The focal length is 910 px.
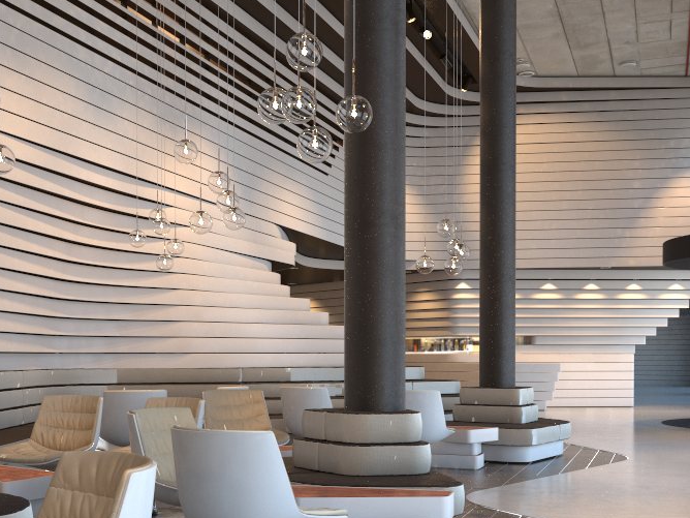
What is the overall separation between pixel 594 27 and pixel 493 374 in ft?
24.7

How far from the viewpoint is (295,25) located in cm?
1275

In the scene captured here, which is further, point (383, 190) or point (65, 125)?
point (65, 125)

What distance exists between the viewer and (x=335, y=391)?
35.2 feet

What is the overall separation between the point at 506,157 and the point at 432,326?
9.10 metres

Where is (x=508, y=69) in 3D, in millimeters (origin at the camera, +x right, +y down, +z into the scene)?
(1695, -1943, 9897)

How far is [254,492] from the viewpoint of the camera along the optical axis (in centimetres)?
340

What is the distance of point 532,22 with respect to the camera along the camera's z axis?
48.1ft

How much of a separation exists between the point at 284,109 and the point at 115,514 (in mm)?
2512

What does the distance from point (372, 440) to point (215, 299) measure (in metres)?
5.73

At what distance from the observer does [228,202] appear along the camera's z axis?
21.6ft

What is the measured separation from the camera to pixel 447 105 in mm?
17719

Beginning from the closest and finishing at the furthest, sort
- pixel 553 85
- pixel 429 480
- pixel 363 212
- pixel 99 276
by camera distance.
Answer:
1. pixel 429 480
2. pixel 363 212
3. pixel 99 276
4. pixel 553 85

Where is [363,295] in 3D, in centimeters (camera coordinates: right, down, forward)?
(11, 22, 547)

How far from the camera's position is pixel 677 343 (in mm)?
32790

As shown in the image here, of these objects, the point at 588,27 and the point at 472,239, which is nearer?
the point at 588,27

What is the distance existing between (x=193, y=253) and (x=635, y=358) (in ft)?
85.4

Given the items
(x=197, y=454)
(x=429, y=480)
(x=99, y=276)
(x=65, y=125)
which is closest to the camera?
(x=197, y=454)

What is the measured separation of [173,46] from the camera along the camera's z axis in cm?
1048

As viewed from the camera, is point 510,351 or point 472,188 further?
point 472,188

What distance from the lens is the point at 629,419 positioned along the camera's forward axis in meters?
15.0

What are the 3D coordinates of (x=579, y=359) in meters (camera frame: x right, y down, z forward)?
(4.77, 2.04, 18.65)

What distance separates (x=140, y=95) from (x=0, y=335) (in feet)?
9.86
